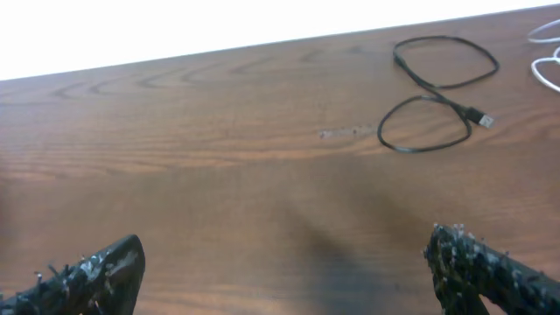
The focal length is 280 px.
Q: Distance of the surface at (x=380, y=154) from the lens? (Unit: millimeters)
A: 350 mm or so.
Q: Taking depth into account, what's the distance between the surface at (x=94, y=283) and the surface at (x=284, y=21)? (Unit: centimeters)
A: About 59.6 cm, straight-line.
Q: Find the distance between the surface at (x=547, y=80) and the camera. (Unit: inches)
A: It's about 15.6 in away.
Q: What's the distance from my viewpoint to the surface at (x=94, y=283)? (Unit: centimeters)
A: 7.3 cm or so.
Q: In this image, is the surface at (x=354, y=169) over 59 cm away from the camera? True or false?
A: False
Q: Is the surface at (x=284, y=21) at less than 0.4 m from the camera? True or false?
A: False
